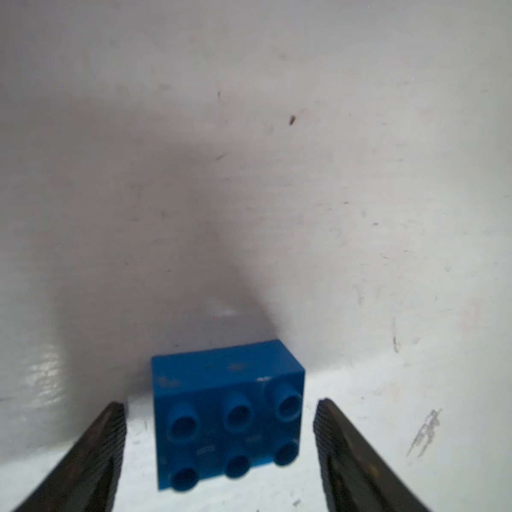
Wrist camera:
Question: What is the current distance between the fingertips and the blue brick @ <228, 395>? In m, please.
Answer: The gap between the jaw tips and the blue brick @ <228, 395> is about 0.017 meters.

